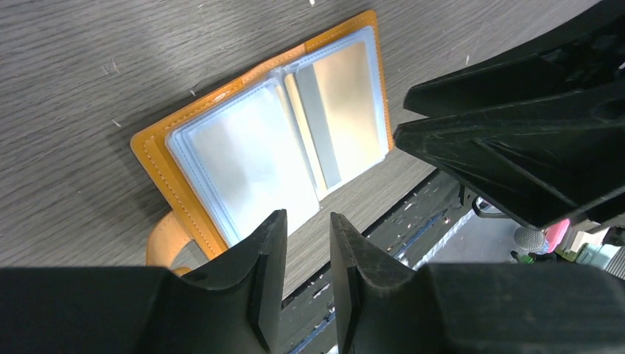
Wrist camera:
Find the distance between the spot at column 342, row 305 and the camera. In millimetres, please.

91

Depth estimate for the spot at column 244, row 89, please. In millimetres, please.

154

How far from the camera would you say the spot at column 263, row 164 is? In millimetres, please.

172

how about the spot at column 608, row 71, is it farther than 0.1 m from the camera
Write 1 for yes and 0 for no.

1

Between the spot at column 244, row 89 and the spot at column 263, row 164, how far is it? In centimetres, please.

4.1

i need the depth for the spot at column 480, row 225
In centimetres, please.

48.6

